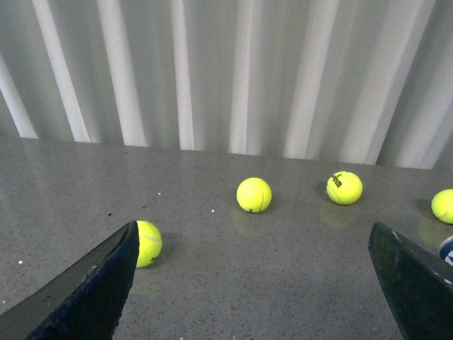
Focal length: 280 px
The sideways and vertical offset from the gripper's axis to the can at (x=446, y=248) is 27.2 centimetres to the right and 19.1 centimetres down.
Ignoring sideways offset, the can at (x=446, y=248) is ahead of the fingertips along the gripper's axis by 18.4 centimetres.
